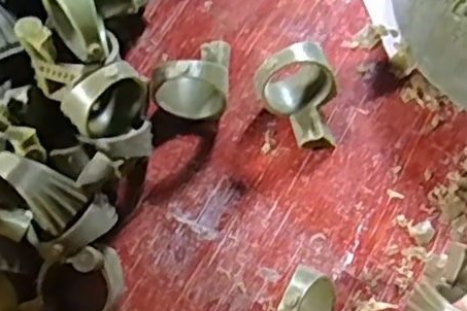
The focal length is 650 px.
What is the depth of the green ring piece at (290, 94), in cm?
21.8
